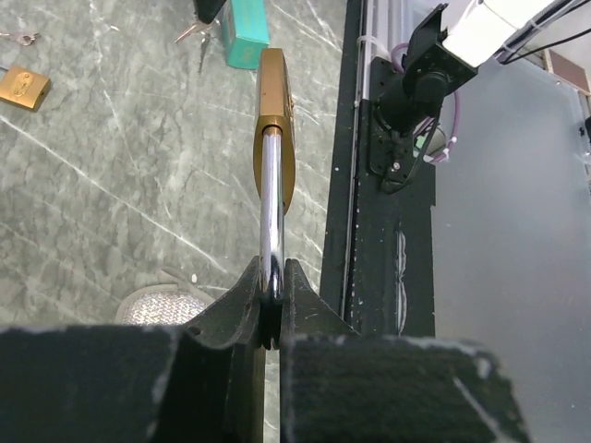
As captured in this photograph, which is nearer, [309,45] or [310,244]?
[310,244]

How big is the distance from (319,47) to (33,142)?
374mm

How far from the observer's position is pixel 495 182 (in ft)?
1.86

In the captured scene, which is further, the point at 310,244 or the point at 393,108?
the point at 393,108

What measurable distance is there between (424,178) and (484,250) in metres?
0.13

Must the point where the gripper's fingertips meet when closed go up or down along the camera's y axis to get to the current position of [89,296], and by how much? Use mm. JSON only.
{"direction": "down", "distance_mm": 45}

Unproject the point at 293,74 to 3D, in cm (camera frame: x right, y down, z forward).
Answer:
(-0.1, -19.7, 47.4)

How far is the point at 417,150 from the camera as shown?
1.670 ft

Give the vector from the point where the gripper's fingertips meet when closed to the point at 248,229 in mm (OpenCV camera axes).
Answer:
(-42, -12, 235)

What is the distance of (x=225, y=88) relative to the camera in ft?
1.40

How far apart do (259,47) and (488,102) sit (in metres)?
0.44

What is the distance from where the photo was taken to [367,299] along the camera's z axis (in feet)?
1.36

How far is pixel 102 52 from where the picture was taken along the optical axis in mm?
381

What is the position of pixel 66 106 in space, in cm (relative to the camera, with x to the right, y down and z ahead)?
(-22.2, -11.4, 34.9)

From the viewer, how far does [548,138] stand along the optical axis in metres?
0.67

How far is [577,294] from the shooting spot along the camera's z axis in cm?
56.5

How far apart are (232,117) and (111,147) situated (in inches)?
5.31

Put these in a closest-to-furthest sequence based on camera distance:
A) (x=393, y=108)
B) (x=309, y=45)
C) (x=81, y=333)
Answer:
(x=81, y=333) → (x=393, y=108) → (x=309, y=45)

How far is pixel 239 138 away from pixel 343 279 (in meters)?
0.20

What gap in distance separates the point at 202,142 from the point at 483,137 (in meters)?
0.46

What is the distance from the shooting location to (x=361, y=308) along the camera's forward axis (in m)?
0.41

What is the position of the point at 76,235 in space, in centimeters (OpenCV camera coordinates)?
(-19.4, 1.1, 31.9)

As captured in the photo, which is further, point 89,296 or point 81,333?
point 89,296

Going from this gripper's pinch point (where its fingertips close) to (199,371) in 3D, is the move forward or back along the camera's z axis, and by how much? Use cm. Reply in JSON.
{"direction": "back", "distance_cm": 10.5}

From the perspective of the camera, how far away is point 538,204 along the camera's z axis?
59.6 cm

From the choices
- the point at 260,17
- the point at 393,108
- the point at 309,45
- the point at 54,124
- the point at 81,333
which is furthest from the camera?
the point at 309,45

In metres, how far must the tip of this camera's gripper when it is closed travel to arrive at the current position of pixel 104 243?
0.24
